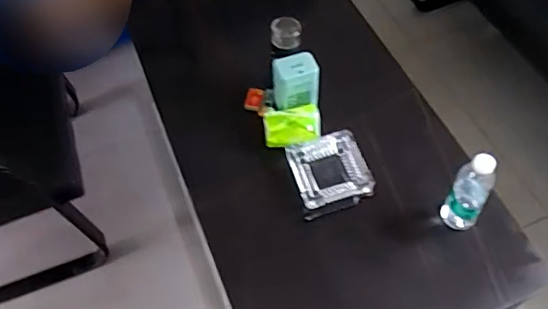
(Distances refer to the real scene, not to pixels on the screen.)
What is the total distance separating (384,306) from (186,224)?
705 millimetres

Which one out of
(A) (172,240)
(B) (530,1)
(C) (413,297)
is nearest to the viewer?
(C) (413,297)

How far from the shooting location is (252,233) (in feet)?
3.73

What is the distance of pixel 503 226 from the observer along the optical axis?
3.508ft

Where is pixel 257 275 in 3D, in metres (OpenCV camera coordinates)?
(-0.033, 0.247, 1.083)

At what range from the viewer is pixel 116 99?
1896 millimetres

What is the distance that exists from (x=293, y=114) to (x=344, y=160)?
0.503 ft

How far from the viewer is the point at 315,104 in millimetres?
1205

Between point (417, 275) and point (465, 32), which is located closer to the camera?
point (417, 275)

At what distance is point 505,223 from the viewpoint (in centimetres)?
106.7

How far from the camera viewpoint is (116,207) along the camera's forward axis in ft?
5.43

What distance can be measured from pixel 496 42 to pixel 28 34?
1.80 metres

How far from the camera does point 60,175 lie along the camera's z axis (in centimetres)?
128.2

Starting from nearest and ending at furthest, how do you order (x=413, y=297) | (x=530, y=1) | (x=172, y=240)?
(x=413, y=297), (x=172, y=240), (x=530, y=1)

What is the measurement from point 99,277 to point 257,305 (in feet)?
2.22

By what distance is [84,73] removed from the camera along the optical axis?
195.8cm

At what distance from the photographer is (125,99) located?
1.86 metres

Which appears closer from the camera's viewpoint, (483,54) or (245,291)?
(245,291)

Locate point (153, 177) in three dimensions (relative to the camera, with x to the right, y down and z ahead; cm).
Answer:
(-37.8, 7.1, 166.2)

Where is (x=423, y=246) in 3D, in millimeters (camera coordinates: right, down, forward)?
(302, 185, 1069)

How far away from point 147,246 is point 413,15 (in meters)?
1.41

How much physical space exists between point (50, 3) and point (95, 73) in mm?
318

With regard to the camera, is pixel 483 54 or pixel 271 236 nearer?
pixel 271 236
